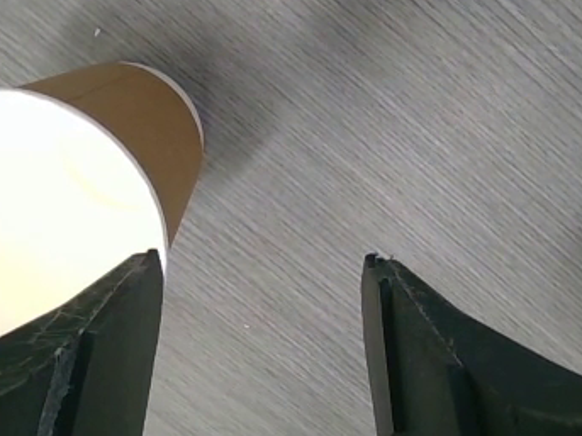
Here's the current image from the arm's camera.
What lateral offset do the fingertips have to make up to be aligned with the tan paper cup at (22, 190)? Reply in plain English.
0.068 m to the left, more or less.
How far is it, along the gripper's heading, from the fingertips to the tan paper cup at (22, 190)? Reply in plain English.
Something like 0.037 m.
